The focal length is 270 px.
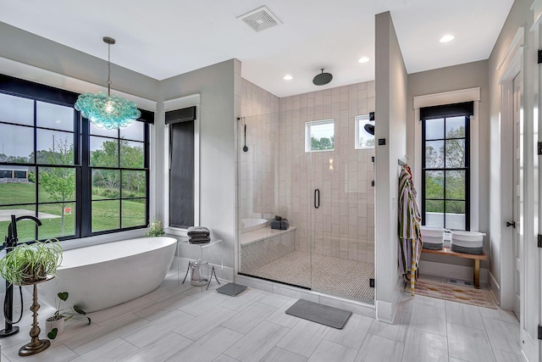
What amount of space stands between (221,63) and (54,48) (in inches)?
74.8

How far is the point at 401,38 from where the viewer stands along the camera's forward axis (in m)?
2.98

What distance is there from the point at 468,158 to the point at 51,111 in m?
5.30

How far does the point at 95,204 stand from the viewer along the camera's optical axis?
3.58 m

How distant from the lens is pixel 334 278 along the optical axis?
338cm

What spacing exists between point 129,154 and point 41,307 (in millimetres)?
2110

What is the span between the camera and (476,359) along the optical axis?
201 cm

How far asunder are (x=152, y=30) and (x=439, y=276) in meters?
4.69

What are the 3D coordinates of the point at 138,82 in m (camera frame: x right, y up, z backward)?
(-1.97, 1.46, -4.04)

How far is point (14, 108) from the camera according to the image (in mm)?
2877

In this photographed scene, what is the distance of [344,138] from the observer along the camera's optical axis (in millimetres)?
3496

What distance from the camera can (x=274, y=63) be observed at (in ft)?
12.1

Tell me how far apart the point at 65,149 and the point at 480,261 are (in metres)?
5.39

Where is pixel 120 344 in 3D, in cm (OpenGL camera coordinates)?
(-122, -133, -220)

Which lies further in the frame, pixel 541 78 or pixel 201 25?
pixel 201 25

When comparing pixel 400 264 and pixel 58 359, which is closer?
pixel 58 359

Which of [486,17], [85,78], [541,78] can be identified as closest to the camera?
[541,78]

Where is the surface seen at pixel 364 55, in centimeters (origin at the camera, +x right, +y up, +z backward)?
(118, 158, -342)

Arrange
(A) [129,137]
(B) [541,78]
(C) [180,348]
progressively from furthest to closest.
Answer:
(A) [129,137] → (C) [180,348] → (B) [541,78]

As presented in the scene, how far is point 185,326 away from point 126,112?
233cm

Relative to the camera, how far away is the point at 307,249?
11.8 ft

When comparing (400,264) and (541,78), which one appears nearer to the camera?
(541,78)

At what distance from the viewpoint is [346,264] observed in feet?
11.6
